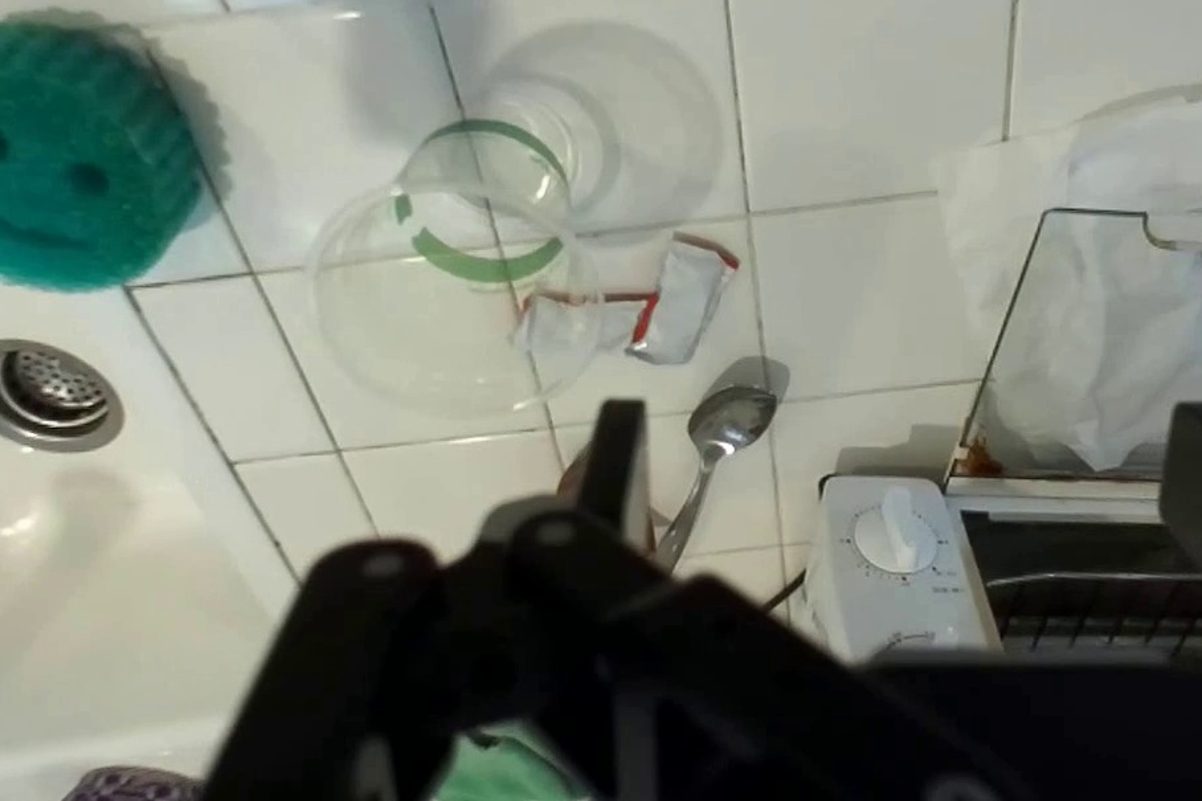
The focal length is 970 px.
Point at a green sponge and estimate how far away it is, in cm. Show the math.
Location: (33, 103)
Edge pixels: (14, 21), (82, 289)
Apparent size = √((82 − 14)² + (289 − 21)²) = 276 px
Actual size ≈ 10.2 cm
Depth = focal length × actual size ÷ apparent size = 970 × 10.2 ÷ 276 = 35.8 cm
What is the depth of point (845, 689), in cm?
8.2
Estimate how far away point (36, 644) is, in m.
0.771
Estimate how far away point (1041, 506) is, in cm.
51.0
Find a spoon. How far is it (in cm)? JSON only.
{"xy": [734, 415], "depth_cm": 46.6}
